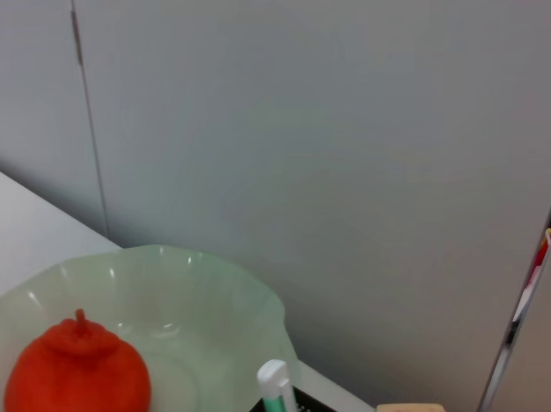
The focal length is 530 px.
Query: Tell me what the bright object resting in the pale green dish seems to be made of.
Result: Plastic or rubber
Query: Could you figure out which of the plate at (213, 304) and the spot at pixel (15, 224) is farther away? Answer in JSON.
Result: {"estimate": "spot at pixel (15, 224)"}
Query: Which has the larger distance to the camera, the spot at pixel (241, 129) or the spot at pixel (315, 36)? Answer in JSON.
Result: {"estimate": "spot at pixel (241, 129)"}
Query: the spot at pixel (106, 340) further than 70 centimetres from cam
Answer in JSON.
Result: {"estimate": false}
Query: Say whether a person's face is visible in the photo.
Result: No
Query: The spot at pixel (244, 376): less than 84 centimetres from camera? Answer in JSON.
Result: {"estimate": true}
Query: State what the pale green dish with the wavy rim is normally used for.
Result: Holding or serving food
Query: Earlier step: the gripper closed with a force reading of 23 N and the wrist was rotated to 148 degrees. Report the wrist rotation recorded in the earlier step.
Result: 148 degrees
